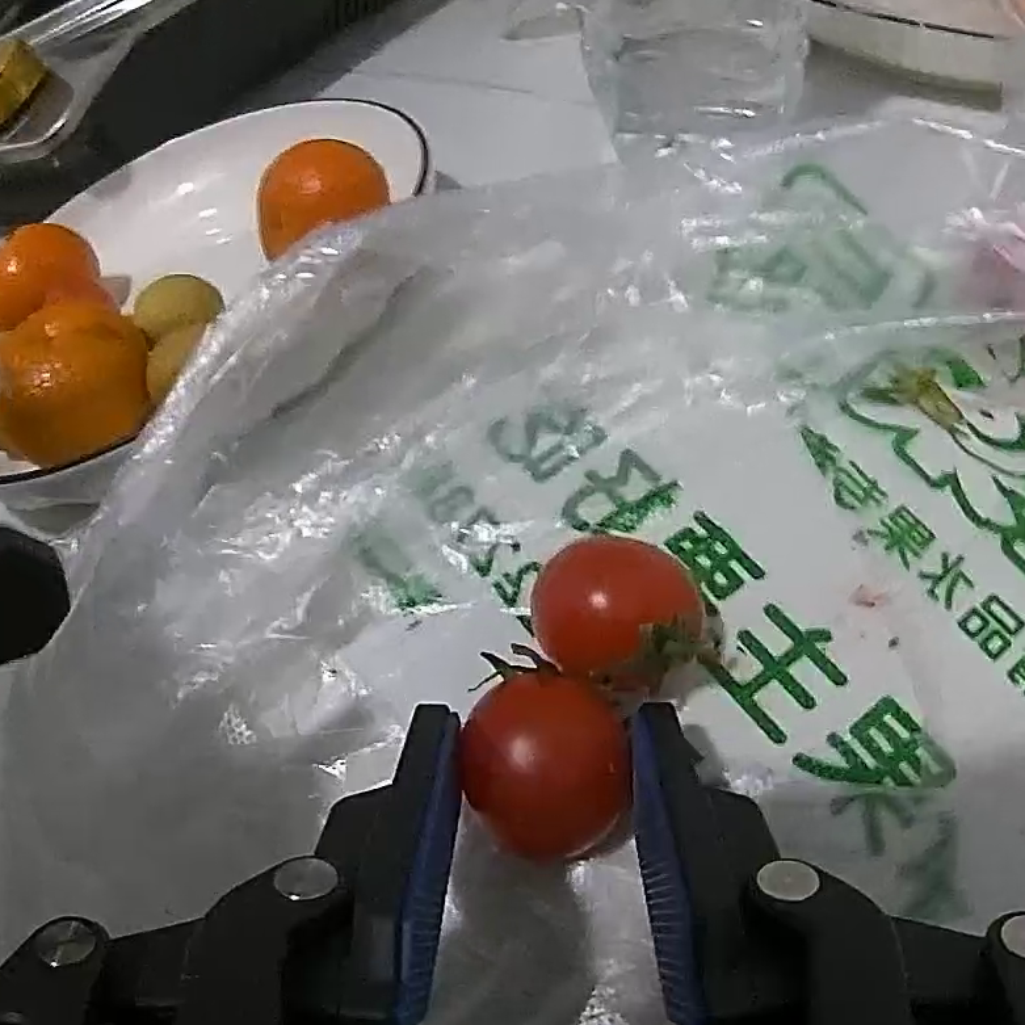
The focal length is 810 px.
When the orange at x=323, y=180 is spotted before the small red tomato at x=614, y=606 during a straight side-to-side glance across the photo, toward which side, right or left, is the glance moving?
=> right
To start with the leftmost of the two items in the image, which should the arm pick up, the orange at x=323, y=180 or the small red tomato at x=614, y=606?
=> the orange
